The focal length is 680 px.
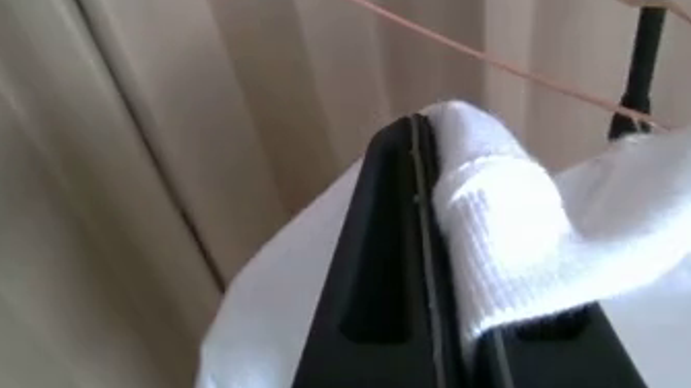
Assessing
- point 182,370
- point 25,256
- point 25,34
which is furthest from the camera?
point 182,370

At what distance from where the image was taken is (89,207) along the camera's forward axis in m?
0.78

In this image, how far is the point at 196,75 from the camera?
705 millimetres

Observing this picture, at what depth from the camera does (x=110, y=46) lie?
641 millimetres

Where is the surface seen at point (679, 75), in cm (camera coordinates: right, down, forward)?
(50.8, -18.1, 98.3)

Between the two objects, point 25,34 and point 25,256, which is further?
point 25,256

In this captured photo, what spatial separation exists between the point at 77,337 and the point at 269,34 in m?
0.50

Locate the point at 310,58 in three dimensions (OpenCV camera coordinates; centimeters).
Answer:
(-3.8, -15.3, 75.4)

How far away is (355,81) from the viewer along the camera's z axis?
79.9 centimetres

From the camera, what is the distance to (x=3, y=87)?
25.31 inches

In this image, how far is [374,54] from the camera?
781 mm

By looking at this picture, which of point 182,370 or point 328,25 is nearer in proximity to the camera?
point 328,25

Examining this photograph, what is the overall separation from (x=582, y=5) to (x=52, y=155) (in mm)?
640

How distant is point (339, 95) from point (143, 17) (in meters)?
0.25

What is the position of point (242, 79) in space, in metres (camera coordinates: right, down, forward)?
(-0.113, -0.127, 0.745)

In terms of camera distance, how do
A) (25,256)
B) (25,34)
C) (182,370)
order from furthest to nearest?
(182,370)
(25,256)
(25,34)

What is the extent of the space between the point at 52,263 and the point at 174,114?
0.25 m

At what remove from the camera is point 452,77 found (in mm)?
844

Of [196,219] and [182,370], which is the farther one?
[182,370]

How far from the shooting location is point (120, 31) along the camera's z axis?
0.63 meters

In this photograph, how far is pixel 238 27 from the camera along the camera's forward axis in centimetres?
69.8

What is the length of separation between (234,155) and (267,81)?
10.3 centimetres

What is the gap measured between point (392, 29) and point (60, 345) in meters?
0.60
